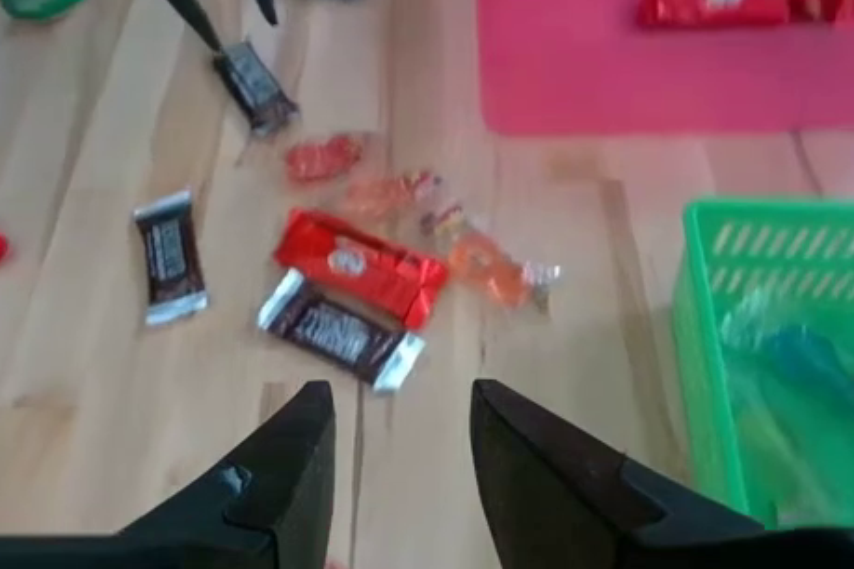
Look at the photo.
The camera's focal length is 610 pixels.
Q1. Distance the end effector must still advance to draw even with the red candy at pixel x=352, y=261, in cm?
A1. 18.3 centimetres.

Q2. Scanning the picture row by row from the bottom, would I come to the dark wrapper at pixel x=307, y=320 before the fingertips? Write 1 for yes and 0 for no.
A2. 0.

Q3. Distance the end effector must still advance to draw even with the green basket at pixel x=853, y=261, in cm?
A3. 13.9 centimetres.

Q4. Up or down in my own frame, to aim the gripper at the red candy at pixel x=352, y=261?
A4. Down.

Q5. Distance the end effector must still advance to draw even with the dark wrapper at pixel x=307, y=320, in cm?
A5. 16.8 centimetres.

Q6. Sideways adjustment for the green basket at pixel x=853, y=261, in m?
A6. 0.188 metres right.

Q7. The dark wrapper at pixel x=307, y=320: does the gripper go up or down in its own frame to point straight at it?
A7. Down.

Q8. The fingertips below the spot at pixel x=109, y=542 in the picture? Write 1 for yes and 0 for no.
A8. 0.

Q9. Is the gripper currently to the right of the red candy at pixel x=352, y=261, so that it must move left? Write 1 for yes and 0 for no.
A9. 1

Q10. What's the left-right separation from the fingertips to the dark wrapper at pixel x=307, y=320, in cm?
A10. 3.5 centimetres left.

